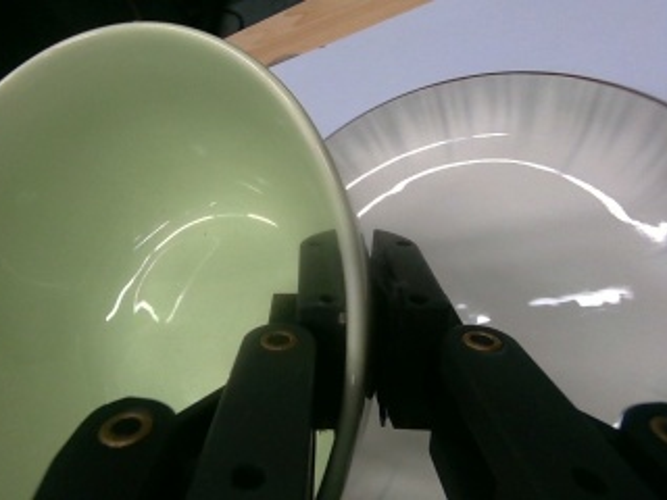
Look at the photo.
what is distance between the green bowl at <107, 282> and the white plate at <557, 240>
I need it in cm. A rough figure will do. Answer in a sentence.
The actual distance between the green bowl at <107, 282> and the white plate at <557, 240> is close to 16 cm.
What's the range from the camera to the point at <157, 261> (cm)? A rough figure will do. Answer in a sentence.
The point at <157, 261> lies at roughly 16 cm from the camera.
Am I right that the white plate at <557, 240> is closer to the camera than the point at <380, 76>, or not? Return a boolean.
True
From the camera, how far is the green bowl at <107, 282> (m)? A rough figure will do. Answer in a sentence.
The camera is separated from the green bowl at <107, 282> by 0.16 m.
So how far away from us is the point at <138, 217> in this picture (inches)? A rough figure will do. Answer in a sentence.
From where the picture was taken, the point at <138, 217> is about 6 in away.
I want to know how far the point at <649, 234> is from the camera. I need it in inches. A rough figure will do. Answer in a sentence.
The camera is separated from the point at <649, 234> by 6 in.
